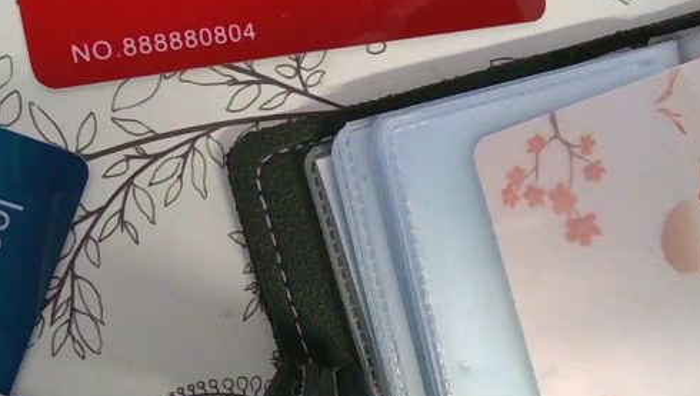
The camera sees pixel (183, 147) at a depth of 9.2 cm.
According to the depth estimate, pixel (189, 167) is 9.2 cm from the camera.
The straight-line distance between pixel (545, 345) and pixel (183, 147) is 6.5 cm.
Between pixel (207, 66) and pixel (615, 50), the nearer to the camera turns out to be pixel (207, 66).
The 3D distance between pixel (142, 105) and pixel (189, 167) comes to 1.2 cm.
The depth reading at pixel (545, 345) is 10.1 cm.
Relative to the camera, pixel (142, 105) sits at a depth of 8.9 cm.
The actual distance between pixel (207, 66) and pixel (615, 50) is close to 7.5 cm.
